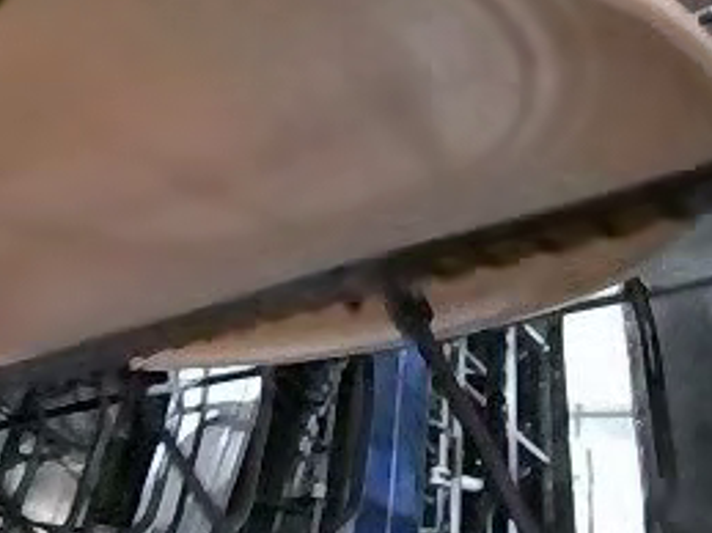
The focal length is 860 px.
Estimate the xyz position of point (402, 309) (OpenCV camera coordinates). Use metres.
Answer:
(0.010, 0.009, 0.208)

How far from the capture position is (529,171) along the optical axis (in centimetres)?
16.3

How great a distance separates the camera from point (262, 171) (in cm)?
15.9

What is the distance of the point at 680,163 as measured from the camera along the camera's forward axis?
0.533 ft

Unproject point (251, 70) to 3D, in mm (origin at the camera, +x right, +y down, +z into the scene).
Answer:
(-16, -30, 131)

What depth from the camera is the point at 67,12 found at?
0.370ft

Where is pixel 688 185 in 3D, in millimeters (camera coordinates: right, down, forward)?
(59, -15, 169)

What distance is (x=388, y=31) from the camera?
125mm

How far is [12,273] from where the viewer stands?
0.603ft

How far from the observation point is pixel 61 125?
0.139m

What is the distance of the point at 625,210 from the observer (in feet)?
0.573

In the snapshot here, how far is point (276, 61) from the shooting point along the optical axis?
0.425ft
